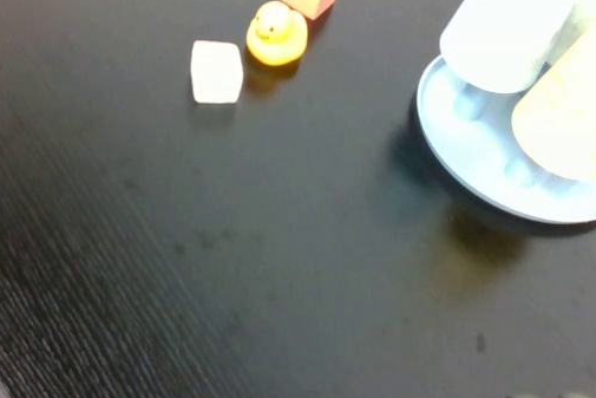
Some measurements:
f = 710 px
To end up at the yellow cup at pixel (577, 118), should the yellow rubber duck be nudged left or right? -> Right.
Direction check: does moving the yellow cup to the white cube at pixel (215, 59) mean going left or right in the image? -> Left.
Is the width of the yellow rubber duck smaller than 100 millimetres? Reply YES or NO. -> YES.
